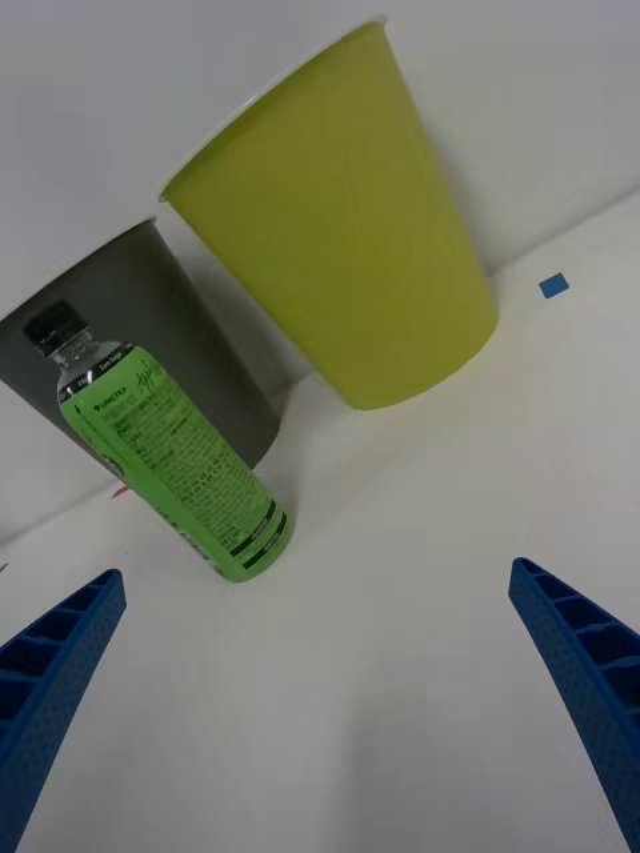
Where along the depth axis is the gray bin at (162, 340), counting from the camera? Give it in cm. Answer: 43.6 cm.
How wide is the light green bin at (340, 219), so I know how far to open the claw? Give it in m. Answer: 0.235 m.
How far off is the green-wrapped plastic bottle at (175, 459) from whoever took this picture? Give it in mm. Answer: 311 mm.
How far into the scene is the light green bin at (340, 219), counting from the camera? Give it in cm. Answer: 34.7 cm.
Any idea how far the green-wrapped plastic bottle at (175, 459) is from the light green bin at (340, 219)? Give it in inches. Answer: 7.5 in.
